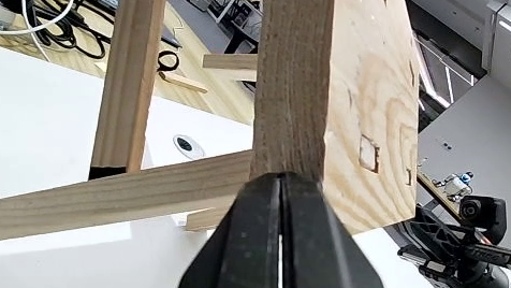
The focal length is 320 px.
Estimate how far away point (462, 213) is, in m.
0.344
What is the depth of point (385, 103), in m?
0.159
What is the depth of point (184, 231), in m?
0.353
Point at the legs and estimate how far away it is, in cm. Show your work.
Location: (131, 68)
Edges: (107, 72), (153, 79)
Size in pixels = √((153 - 107)² + (79 - 72)²) = 47 px
Physical size ≈ 2.5 cm
Distance from the camera = focal length × physical size / size in pixels = 320 × 2.5 / 47 = 17.0 cm
